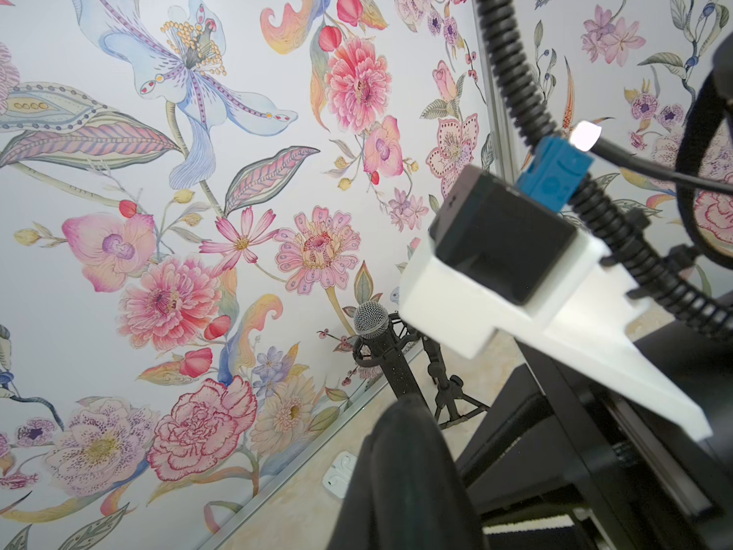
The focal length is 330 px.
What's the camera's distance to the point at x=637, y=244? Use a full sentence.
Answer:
In camera coordinates, the point at x=637, y=244 has a depth of 96 millimetres.
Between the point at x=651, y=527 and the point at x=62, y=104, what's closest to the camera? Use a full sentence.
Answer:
Checking the point at x=651, y=527 against the point at x=62, y=104, the one with less depth is the point at x=651, y=527.
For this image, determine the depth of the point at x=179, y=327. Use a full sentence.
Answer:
Along the camera's viewing axis, the point at x=179, y=327 is 461 millimetres out.
